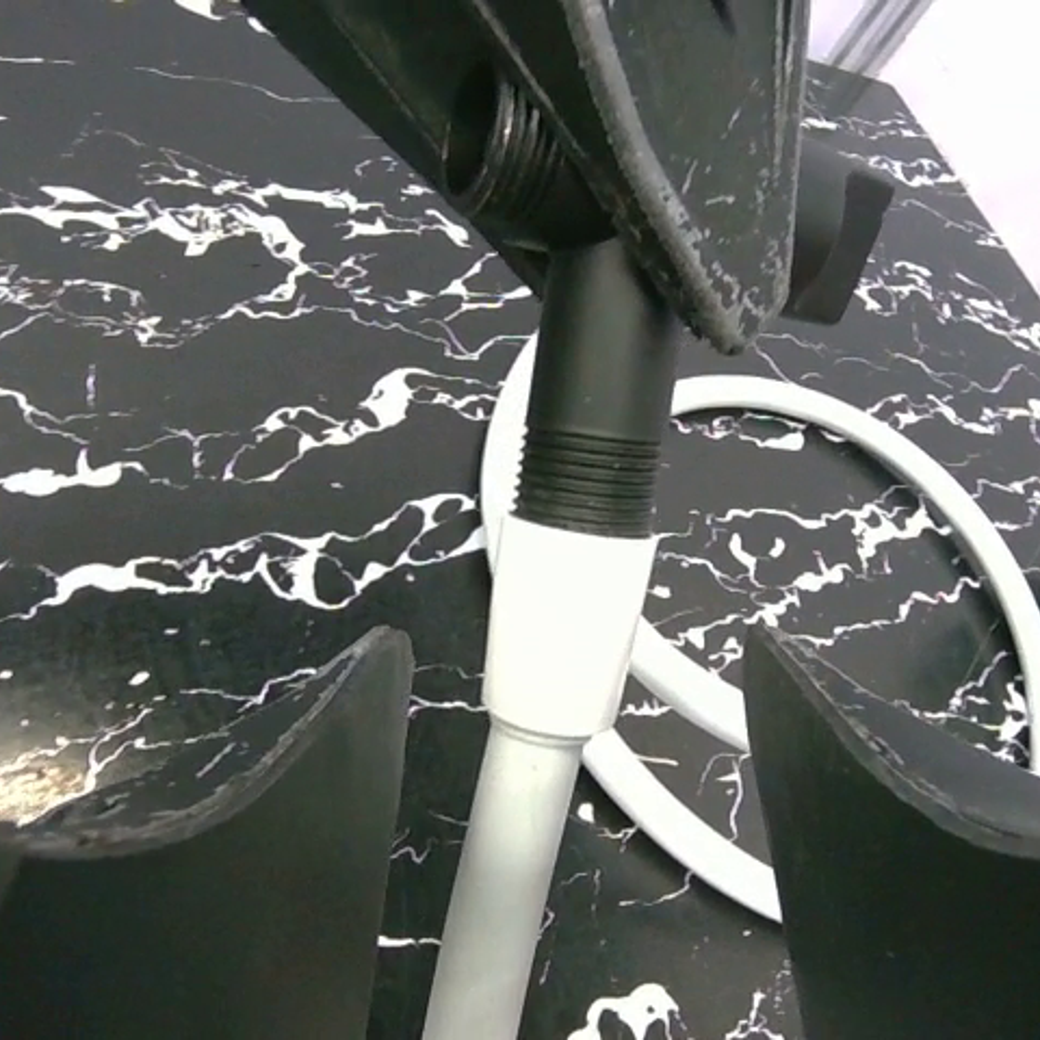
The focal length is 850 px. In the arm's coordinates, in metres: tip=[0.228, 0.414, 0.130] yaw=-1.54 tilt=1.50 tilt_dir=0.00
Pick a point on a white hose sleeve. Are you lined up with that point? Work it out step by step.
White hose sleeve: pixel (557, 629)
Spot straight below the gripper: (572, 639)
Error right in the image: about -0.014 m
Error up in the image: about -0.015 m
Image right, in the arm's axes = (cos(yaw), sin(yaw)) = (cos(-1.54), sin(-1.54)) = (0.031, -1.000)
Image up, in the arm's axes = (-sin(yaw), cos(yaw)) = (1.000, 0.031)
Move = error right * image right + error up * image up = -0.014 * (0.031, -1.000) + (-0.015) * (1.000, 0.031) = (-0.015, 0.014) m
Target = tip + move = (0.228, 0.414) + (-0.015, 0.014) = (0.213, 0.428) m
Length of the move = sqrt((-0.015)^2 + 0.014^2) = 0.021 m
Lined up (within 0.02 m)? 0.021 >= 0.02, so no
